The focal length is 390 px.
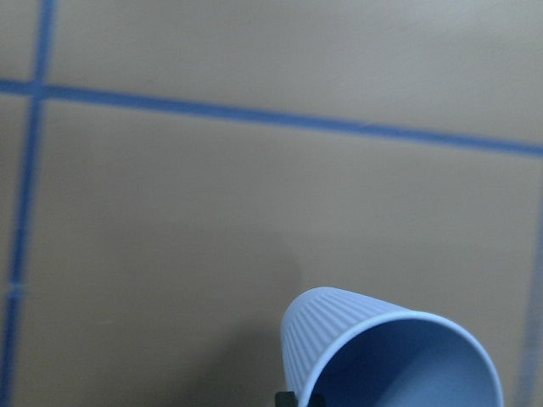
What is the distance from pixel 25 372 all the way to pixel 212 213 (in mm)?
167

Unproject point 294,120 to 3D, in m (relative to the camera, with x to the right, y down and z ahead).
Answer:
(0.017, -0.062, 0.288)

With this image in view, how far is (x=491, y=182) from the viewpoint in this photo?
310 millimetres

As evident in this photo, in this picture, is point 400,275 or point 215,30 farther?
point 400,275

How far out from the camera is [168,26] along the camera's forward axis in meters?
0.273

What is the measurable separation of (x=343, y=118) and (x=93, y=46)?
18.1 cm

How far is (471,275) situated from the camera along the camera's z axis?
1.019 feet

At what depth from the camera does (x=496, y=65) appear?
30.7 cm

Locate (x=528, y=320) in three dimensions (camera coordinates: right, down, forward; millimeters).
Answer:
(208, 93, 319)

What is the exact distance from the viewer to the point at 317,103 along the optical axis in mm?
289

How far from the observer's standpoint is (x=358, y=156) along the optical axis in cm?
29.5

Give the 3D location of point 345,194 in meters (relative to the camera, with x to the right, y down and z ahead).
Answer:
(0.055, -0.008, 0.295)

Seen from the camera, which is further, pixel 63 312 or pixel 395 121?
pixel 395 121

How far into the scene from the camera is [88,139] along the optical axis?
269 millimetres

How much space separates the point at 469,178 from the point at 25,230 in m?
0.325

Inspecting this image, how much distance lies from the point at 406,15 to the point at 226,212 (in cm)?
20.0

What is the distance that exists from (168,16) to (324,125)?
0.133 m

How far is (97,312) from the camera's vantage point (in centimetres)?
27.3

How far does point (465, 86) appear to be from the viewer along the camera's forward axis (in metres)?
0.304

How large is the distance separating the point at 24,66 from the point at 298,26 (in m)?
0.189
